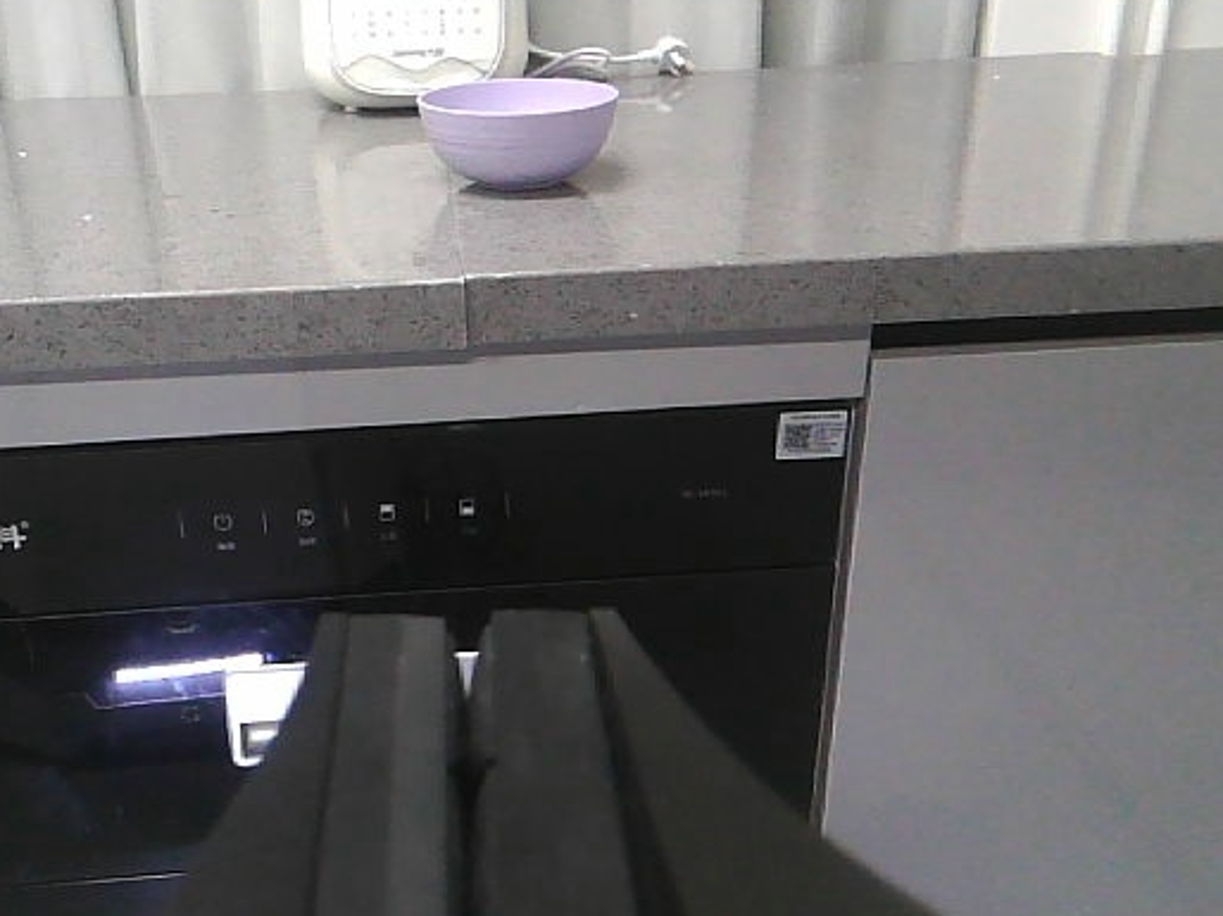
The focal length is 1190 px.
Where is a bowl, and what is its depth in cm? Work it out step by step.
Pixel: (505, 132)
Endpoints: (427, 134), (607, 134)
Apparent size = 607 − 427 = 180 px
Real size ≈ 11.8 cm
Distance from the camera = focal length × real size ÷ apparent size = 1190 × 11.8 ÷ 180 = 78.0 cm
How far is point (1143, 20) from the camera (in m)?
1.236
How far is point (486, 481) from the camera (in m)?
0.693
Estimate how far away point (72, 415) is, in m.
0.659
